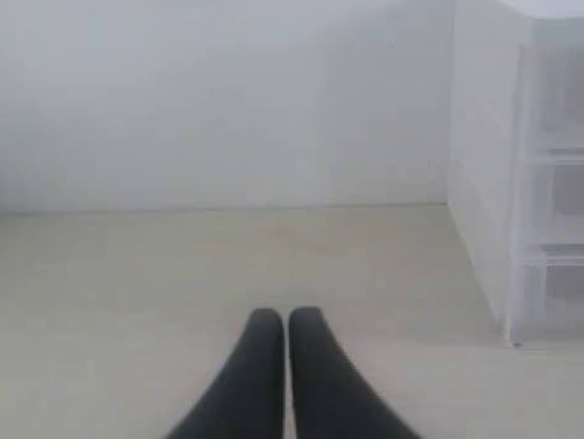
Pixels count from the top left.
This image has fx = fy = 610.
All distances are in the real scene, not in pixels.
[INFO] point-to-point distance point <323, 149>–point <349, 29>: 13.1 centimetres
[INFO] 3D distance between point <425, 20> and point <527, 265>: 28.9 centimetres
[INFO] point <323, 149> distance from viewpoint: 67.5 centimetres
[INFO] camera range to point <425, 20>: 61.0 centimetres
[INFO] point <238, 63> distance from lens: 63.6 centimetres
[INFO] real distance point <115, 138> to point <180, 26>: 14.6 centimetres
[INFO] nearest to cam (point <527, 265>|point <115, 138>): point <527, 265>
